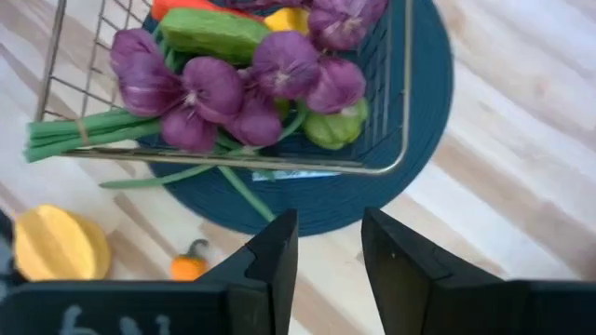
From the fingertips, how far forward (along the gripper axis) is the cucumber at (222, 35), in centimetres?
21.9 centimetres.
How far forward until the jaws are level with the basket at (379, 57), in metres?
0.280 metres.
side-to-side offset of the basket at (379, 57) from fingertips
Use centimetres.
Right by 8.2 centimetres.
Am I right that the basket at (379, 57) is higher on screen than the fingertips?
Yes.
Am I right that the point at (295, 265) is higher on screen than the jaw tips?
No.
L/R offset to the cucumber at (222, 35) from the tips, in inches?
Left by 3.4 inches.
